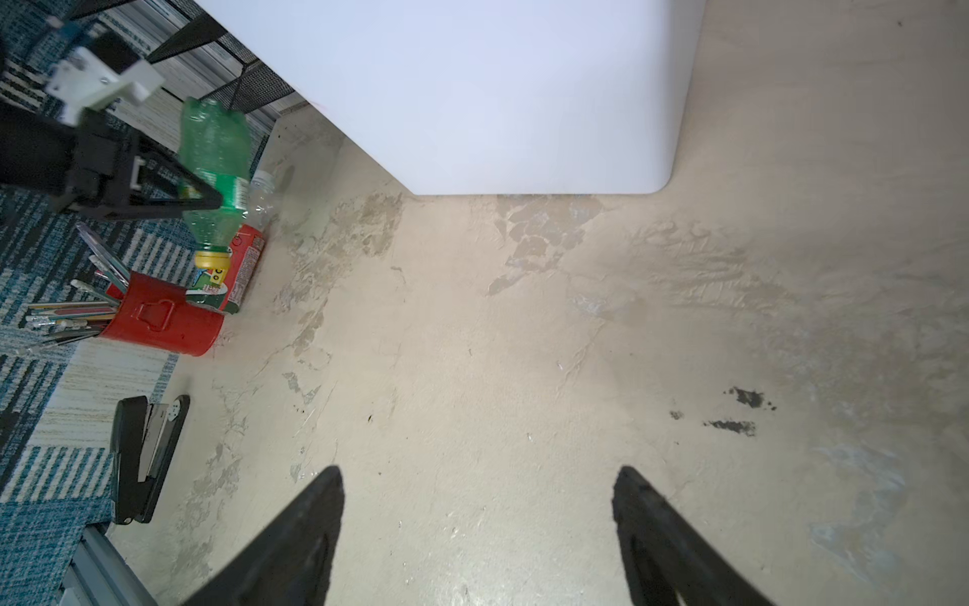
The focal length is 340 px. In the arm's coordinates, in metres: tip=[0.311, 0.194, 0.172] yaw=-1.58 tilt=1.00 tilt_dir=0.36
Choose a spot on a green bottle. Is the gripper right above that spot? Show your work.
Green bottle: at (215, 153)
Where the gripper would land: (597, 484)
Error right in the image ≈ -0.335 m
Error up in the image ≈ 0.295 m
Image right, in the arm's axes = (cos(yaw), sin(yaw)) = (cos(-1.58), sin(-1.58)) = (-0.009, -1.000)
Image up, in the arm's axes = (-sin(yaw), cos(yaw)) = (1.000, -0.009)
Move = error right * image right + error up * image up = -0.335 * (-0.009, -1.000) + 0.295 * (1.000, -0.009) = (0.298, 0.332) m
New position = tip + move = (0.311, 0.194) + (0.298, 0.332) = (0.609, 0.526) m
Distance to move = sqrt(0.298^2 + 0.332^2) = 0.446 m
Lined up (within 0.02 m)? 0.446 >= 0.02, so no
